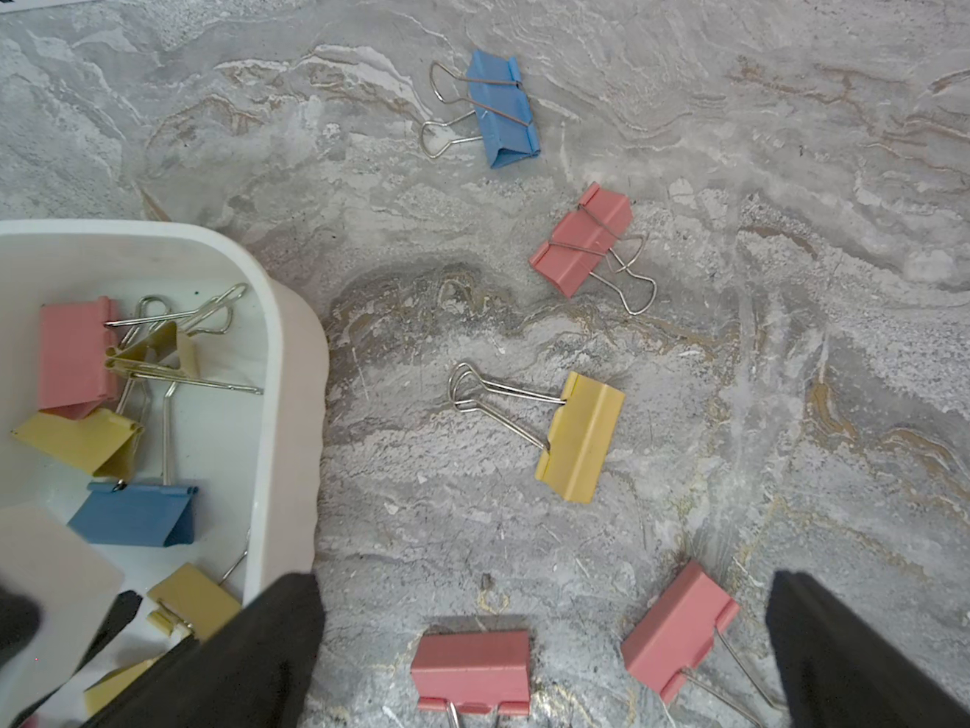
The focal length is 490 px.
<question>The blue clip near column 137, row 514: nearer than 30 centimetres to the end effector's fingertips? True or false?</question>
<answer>true</answer>
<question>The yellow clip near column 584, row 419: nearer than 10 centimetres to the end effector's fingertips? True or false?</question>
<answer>false</answer>
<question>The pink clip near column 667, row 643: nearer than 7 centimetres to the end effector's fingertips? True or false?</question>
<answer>false</answer>
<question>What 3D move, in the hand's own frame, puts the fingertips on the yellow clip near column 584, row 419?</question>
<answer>right by 1.5 centimetres; down by 5.1 centimetres; forward by 11.8 centimetres</answer>
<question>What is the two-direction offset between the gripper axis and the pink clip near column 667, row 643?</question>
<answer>right by 5.1 centimetres; down by 12.7 centimetres</answer>
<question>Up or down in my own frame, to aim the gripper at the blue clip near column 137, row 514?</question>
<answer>down</answer>
